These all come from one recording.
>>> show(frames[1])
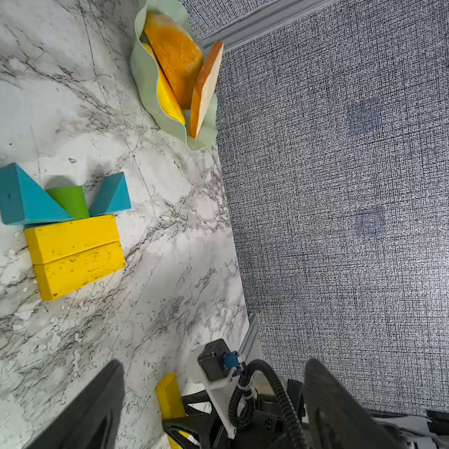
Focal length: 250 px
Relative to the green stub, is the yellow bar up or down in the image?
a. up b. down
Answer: b.
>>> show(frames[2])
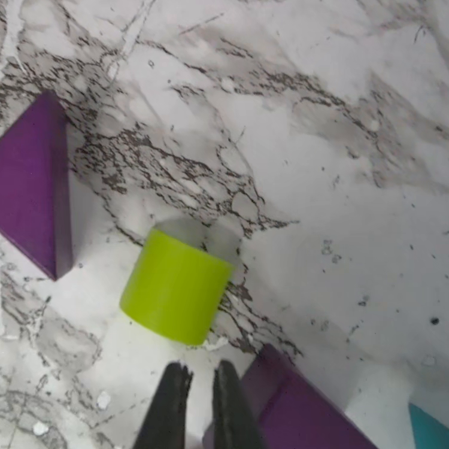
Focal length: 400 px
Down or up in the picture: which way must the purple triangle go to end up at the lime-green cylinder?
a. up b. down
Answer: a.
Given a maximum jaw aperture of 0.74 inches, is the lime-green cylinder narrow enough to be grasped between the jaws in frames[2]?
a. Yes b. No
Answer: b.
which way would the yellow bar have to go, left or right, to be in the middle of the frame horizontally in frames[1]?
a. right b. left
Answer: a.
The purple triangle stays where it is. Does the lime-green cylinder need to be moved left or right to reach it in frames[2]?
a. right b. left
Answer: a.
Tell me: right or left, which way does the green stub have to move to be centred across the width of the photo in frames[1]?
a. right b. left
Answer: a.
